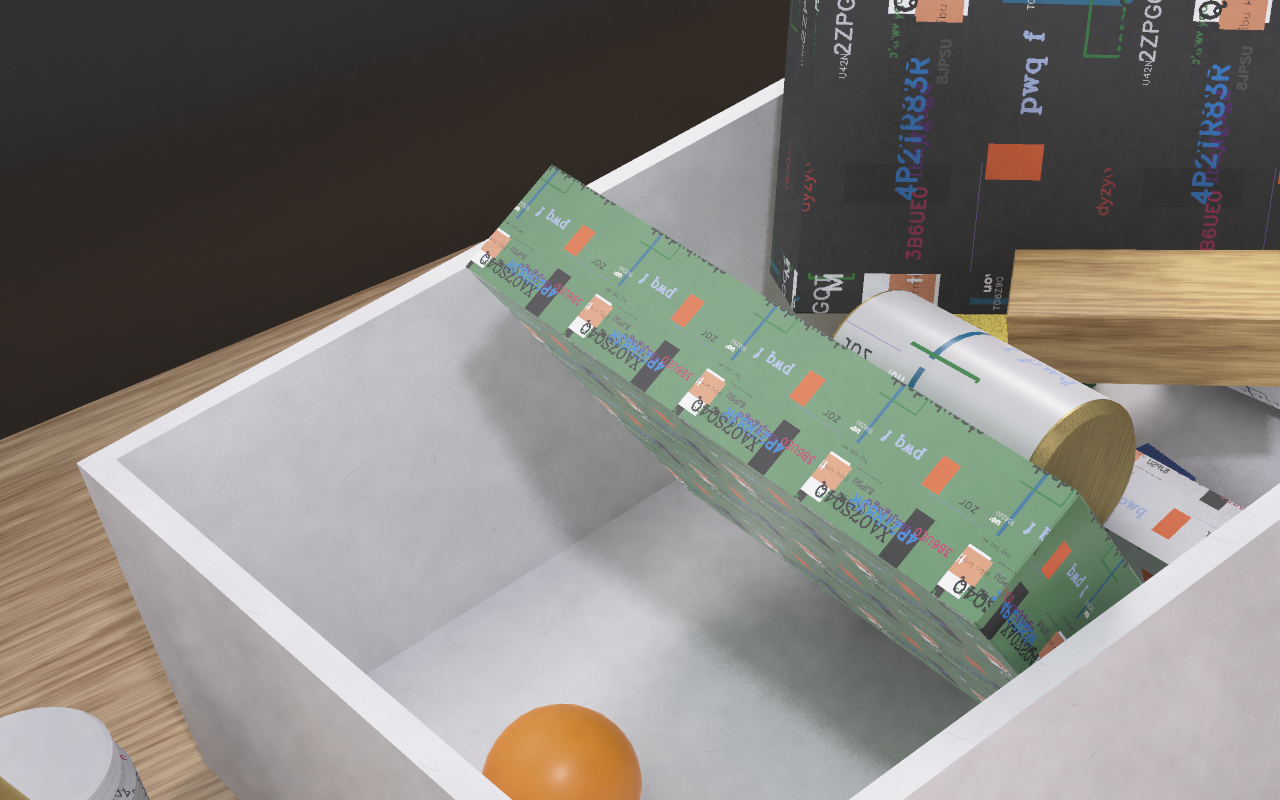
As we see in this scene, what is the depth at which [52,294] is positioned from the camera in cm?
125.7

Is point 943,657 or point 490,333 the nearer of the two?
point 943,657

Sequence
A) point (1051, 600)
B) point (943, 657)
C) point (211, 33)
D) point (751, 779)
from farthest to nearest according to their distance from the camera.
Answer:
1. point (211, 33)
2. point (751, 779)
3. point (943, 657)
4. point (1051, 600)

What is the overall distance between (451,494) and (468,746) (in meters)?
0.120

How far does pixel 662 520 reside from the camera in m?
1.083

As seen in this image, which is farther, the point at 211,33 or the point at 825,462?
the point at 211,33

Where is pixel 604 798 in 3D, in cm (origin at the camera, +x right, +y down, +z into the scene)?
(-1.4, 15.6, 87.1)

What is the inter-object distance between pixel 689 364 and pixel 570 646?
266mm

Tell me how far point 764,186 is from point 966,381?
0.784 feet

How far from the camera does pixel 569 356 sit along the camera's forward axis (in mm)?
875

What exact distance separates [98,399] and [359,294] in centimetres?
16.5

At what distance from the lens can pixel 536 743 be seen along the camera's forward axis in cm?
87.2

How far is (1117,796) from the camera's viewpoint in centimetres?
73.2

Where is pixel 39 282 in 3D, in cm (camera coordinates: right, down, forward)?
(-33.8, -6.6, 125.0)

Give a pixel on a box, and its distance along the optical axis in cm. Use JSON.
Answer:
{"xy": [808, 442], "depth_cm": 74.8}

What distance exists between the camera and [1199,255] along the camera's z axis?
0.939m

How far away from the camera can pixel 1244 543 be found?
2.383ft

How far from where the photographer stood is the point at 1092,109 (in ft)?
3.211
